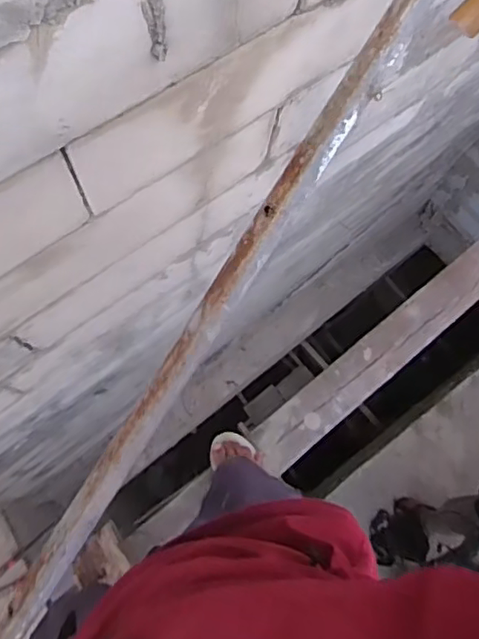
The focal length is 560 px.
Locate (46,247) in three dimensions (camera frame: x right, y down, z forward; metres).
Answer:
(-0.255, -0.102, 0.723)

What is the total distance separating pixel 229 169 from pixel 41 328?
426mm

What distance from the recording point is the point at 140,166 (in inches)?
27.45

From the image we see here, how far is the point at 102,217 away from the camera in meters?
0.760

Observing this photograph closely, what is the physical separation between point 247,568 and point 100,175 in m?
0.436

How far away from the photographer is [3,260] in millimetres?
684

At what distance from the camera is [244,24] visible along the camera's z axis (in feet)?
1.845

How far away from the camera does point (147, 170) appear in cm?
71.9

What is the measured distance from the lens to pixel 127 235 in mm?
870

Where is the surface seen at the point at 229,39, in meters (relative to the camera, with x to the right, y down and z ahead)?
(-0.012, -0.313, 0.568)

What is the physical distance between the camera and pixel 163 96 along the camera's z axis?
0.579 m

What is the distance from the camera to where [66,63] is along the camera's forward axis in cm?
43.5

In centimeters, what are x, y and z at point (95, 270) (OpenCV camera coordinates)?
(-23.7, -9.2, 90.9)

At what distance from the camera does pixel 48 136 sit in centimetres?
51.1
